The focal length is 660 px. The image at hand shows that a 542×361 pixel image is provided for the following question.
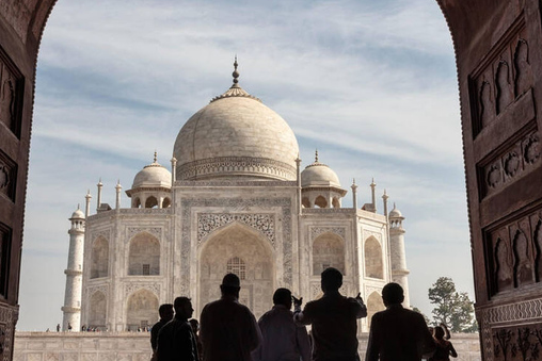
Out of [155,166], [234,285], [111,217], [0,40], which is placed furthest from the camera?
[155,166]

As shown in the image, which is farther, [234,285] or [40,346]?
[40,346]

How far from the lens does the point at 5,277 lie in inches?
204

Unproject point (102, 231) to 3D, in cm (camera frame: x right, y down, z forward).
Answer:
(-753, 230, 2921)

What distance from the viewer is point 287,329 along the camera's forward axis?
14.5 ft

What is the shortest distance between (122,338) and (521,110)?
21189 mm

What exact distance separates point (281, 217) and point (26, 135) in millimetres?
23112

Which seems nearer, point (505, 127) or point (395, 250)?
point (505, 127)

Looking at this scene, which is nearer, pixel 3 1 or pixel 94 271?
pixel 3 1

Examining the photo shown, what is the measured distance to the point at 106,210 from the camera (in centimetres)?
3108

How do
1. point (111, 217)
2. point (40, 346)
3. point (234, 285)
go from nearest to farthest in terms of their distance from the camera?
point (234, 285), point (40, 346), point (111, 217)

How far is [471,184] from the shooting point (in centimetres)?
579

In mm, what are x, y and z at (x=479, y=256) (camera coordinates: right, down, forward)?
(1696, 620, 5542)

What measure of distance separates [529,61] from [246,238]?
25777 millimetres

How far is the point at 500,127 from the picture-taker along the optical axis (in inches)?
204

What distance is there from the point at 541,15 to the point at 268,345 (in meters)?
2.73

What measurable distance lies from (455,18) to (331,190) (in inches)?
1099

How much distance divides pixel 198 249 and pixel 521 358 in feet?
78.3

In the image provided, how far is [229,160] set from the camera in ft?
108

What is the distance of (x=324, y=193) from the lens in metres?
34.1

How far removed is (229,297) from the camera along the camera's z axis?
13.2 ft

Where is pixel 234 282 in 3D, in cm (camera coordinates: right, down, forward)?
(-23, 63, 405)

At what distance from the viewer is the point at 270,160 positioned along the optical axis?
33479 mm
